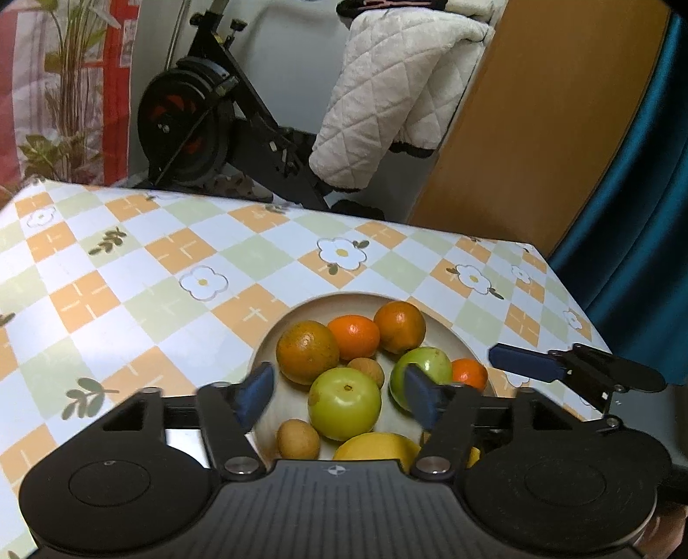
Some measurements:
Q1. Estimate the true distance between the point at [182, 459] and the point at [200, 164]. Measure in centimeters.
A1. About 120.6cm

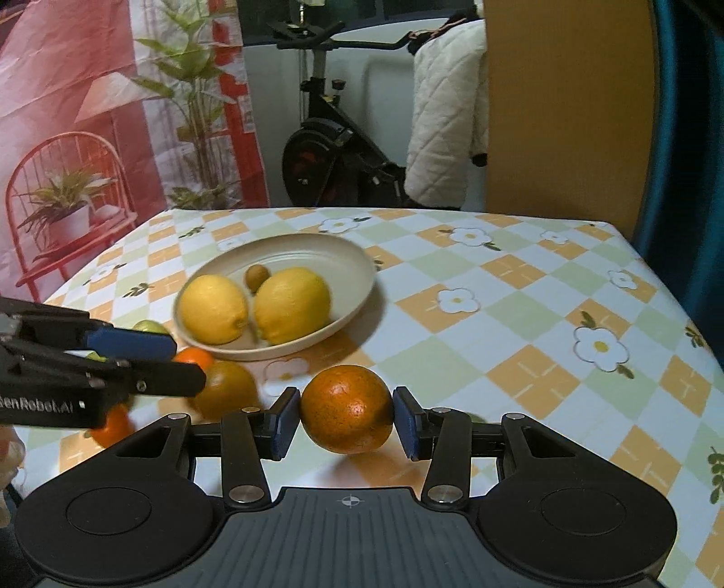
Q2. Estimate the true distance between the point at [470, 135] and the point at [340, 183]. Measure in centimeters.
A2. About 67.5cm

